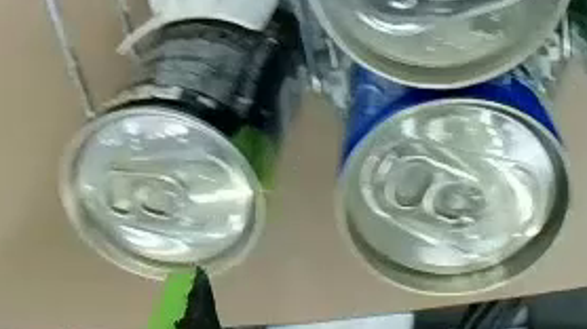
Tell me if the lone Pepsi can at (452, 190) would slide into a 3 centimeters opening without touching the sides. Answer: No
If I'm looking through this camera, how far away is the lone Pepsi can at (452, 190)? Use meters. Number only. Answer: 0.161
